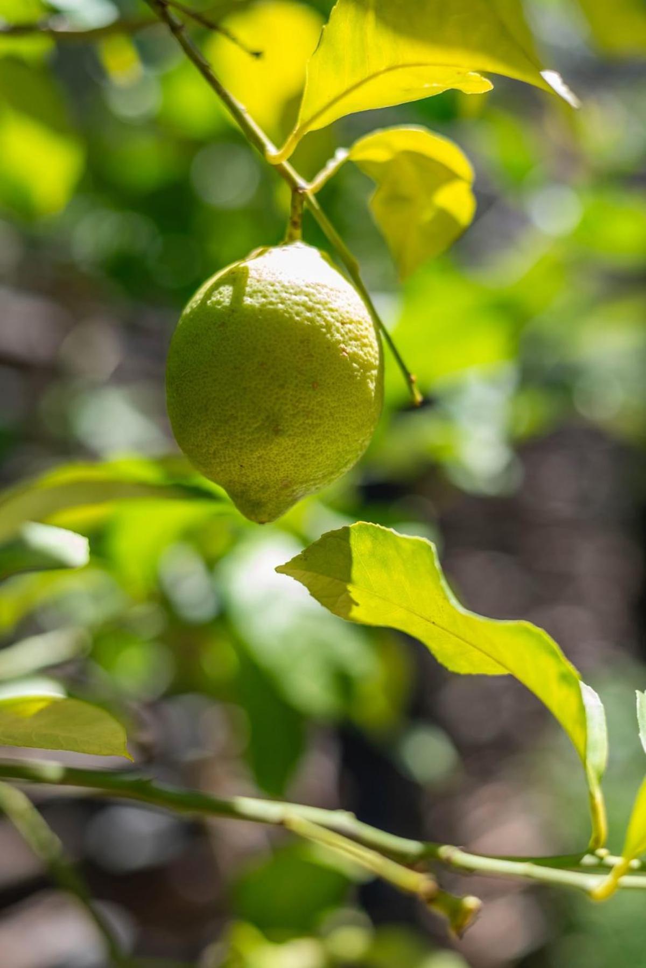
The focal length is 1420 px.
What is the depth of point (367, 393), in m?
0.373
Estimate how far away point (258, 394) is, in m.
0.359
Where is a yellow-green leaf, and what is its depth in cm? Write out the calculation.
Location: (446, 628)
Opposite edges: (321, 540), (602, 732)
Size in pixels = sqrt((602 - 321)^2 + (732 - 540)^2) = 340 px
True size ≈ 8.9 cm
Depth = focal length * true size / size in pixels = 1420 * 8.9 / 340 = 37.2 cm
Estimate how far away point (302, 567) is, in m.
0.365
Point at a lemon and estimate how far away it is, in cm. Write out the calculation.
Location: (275, 378)
Opposite edges: (258, 521), (293, 242)
Size in pixels = sqrt((293 - 258)^2 + (521 - 242)^2) = 281 px
True size ≈ 7.3 cm
Depth = focal length * true size / size in pixels = 1420 * 7.3 / 281 = 36.9 cm
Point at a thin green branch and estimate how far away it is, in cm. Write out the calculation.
Location: (393, 873)
Opposite edges: (289, 817), (475, 918)
Size in pixels = sqrt((475 - 289)^2 + (918 - 817)^2) = 212 px
True size ≈ 6.7 cm
Depth = focal length * true size / size in pixels = 1420 * 6.7 / 212 = 44.9 cm
